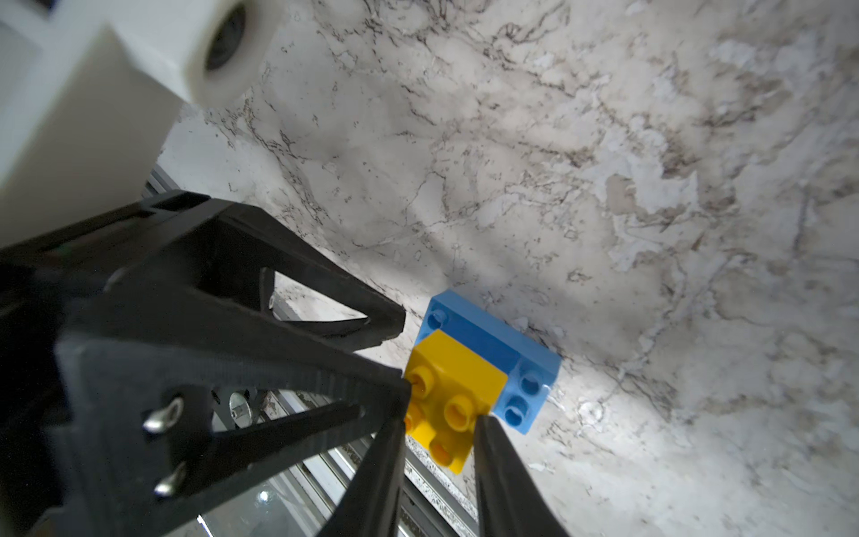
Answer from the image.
<question>From the camera's view, does the gripper sit left or right of the long light blue lego brick at column 529, row 364? Return JSON.</question>
<answer>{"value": "left"}</answer>
<question>In which vertical direction, as seen in the image, should the gripper move to get closer to the yellow brick at column 457, row 385? Return JSON.</question>
<answer>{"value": "up"}</answer>
